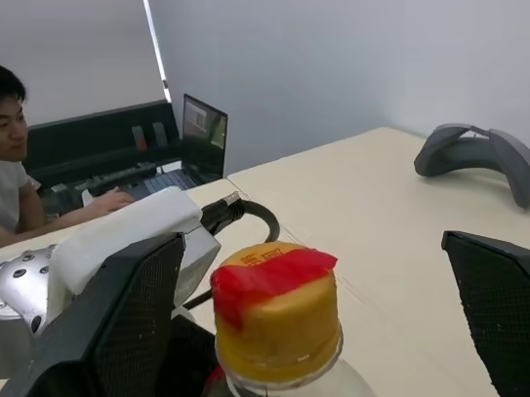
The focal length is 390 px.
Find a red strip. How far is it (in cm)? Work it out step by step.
Location: (239, 286)
Opposite edges: (215, 307), (308, 248)
Apparent size = sqrt((308 - 215)^2 + (307 - 248)^2) = 110 px
Real size ≈ 2.5 cm
Depth = focal length * real size / apparent size = 390 * 2.5 / 110 = 8.9 cm
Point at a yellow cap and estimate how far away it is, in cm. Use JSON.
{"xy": [285, 338], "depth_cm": 7.9}
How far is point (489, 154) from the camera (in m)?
0.53
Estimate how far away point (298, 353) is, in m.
0.08
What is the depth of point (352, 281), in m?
0.42
